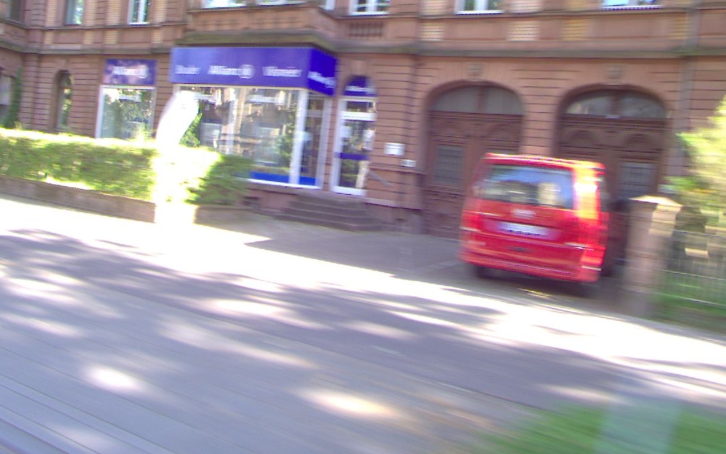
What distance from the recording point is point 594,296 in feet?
33.0

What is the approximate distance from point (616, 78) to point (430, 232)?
581 centimetres

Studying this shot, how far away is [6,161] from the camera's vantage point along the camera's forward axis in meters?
15.5

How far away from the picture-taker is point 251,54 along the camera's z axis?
17585 millimetres

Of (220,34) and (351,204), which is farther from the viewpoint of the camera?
(220,34)

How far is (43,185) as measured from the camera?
48.8 ft

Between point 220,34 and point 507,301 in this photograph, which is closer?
point 507,301

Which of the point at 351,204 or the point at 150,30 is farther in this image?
the point at 150,30

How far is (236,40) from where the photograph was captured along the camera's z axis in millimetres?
17799

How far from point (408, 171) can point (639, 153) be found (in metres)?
5.51

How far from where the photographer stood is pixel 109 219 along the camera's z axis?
12.9 metres

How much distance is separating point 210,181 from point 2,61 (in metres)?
15.1

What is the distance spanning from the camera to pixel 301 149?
18625 mm

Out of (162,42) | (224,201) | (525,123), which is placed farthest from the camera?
(162,42)

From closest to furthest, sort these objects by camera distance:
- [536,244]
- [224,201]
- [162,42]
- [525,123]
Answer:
1. [536,244]
2. [525,123]
3. [224,201]
4. [162,42]

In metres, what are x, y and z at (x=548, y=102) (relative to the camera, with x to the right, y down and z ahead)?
(4.36, -2.81, 15.50)

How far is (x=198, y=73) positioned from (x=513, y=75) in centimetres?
880

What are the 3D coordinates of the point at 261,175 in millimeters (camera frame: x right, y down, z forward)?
(-2745, -1340, 17563)

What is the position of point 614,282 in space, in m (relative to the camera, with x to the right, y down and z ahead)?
(4.49, 0.94, 11.97)

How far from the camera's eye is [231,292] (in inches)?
290

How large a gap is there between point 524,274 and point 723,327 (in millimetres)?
2566

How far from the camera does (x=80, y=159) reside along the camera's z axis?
46.0ft

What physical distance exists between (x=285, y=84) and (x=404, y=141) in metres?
3.45
